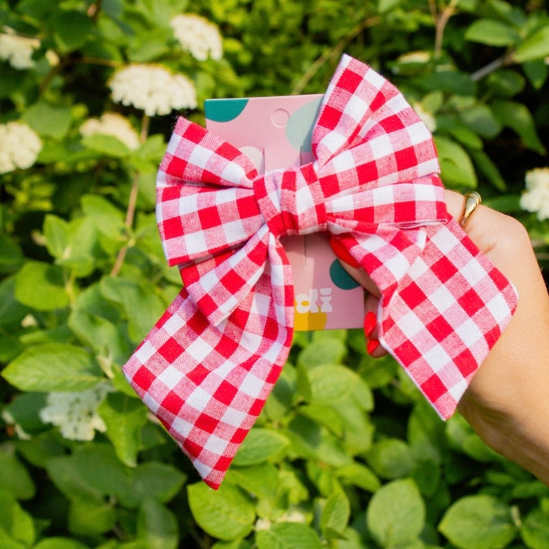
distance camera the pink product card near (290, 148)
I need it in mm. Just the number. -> 410
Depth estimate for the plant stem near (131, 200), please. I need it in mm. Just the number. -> 629
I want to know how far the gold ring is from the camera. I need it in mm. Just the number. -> 433
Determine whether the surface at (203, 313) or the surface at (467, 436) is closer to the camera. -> surface at (203, 313)
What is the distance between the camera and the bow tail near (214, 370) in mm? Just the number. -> 400
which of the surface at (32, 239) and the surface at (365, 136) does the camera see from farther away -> surface at (32, 239)
